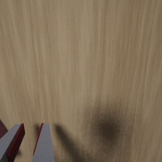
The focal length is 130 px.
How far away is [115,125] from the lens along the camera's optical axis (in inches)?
5.72

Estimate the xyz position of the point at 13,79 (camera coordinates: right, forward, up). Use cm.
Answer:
(-6.4, 11.8, 0.1)

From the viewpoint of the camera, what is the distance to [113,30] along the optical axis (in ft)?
0.364

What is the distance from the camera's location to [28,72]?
0.117 meters

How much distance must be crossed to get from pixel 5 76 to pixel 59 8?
0.077m

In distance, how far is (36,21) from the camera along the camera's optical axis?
103 millimetres

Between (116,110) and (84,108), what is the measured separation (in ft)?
0.110

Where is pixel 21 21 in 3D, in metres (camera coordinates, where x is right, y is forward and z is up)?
(-0.049, 0.102, 0.049)

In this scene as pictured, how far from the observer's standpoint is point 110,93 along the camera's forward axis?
131 mm

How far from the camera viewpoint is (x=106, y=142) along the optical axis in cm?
15.3

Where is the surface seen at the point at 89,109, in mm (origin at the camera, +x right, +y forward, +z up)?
(9, 136, -29)

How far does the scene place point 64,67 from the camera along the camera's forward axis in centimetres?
11.8

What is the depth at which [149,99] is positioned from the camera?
5.40 inches

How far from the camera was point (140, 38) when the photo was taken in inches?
4.55
